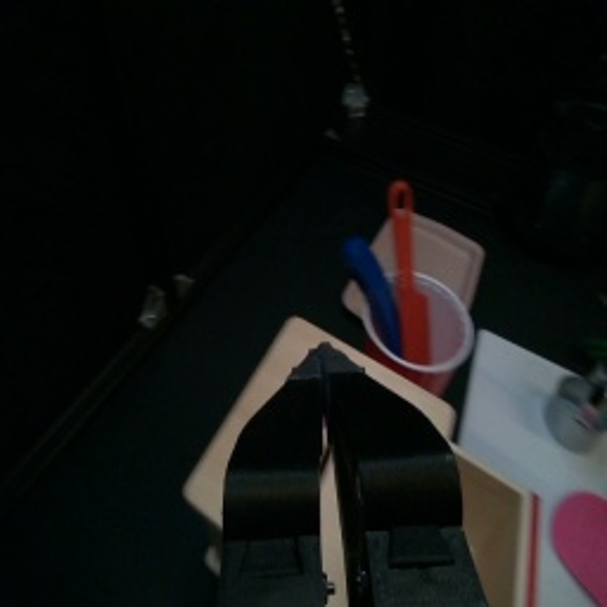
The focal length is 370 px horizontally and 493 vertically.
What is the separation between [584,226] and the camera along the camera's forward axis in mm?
542
